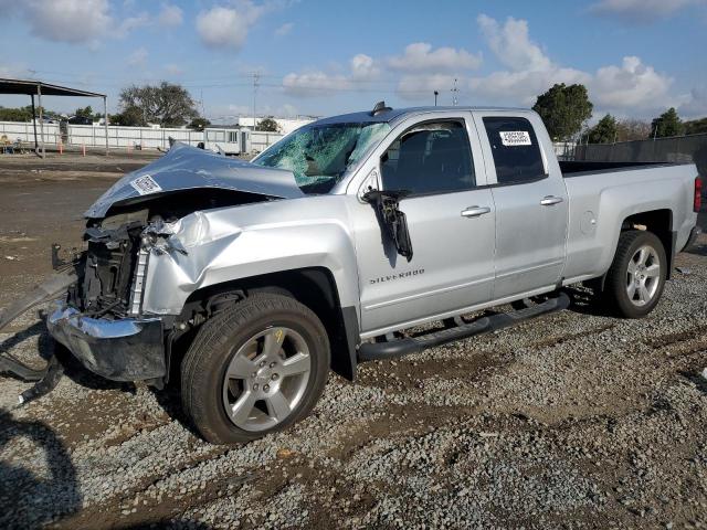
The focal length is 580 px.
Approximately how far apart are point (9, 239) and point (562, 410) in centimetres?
927

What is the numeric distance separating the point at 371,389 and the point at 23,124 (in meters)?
65.6

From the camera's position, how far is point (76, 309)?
3512 mm

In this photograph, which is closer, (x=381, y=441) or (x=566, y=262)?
(x=381, y=441)

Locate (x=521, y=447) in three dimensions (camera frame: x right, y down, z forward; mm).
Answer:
(969, 1052, 3357)

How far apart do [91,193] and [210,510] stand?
55.5 feet

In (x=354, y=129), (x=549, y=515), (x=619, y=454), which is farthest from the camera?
(x=354, y=129)

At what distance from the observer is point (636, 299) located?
222 inches

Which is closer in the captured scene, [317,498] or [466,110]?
[317,498]

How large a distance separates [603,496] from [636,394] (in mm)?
1377

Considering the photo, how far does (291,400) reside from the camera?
11.6 feet

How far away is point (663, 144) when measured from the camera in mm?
18766

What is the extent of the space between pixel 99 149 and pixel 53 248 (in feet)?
183

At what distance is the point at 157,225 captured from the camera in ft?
10.2

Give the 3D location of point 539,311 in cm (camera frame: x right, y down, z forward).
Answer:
(153, 39, 480)

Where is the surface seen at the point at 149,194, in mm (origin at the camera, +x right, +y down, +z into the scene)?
(-1150, -396, 3293)

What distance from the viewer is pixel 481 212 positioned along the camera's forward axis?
13.7 feet

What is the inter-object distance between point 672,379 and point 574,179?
1.75 m

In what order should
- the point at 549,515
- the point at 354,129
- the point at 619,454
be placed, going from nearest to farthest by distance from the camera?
the point at 549,515, the point at 619,454, the point at 354,129

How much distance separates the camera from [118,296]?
333 centimetres

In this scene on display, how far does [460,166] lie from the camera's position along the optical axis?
14.2 feet

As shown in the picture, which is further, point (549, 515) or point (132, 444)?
point (132, 444)

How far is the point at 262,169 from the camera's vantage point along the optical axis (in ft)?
11.9
